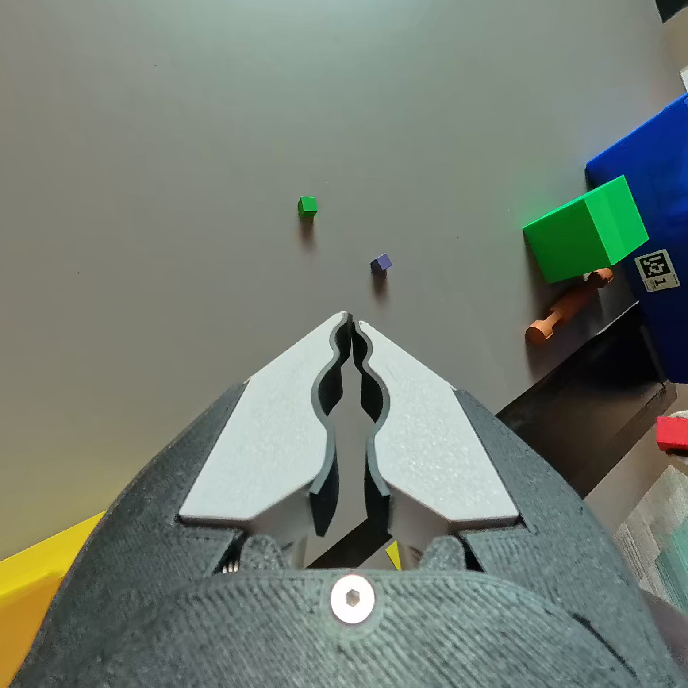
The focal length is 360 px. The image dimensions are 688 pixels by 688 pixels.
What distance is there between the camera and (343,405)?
256 millimetres

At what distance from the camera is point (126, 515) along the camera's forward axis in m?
0.07

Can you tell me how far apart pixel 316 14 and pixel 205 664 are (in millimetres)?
372

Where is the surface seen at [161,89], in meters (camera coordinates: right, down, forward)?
(-0.113, -0.158, 0.237)

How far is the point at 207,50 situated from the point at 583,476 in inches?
18.33

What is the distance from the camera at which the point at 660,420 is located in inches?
4.96

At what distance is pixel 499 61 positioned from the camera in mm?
344

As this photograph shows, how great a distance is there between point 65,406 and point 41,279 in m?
0.07

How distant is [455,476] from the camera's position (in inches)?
2.77

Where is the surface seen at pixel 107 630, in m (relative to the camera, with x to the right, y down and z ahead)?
(-0.033, 0.041, 0.050)

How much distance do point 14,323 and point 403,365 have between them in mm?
214

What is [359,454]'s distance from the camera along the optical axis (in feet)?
0.84

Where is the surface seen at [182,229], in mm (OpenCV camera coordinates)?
(-100, -70, 232)

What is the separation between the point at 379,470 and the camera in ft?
0.24

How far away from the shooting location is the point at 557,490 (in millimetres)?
67

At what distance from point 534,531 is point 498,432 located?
24mm

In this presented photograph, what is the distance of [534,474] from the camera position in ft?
0.23

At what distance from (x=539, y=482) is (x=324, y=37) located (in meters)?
0.34
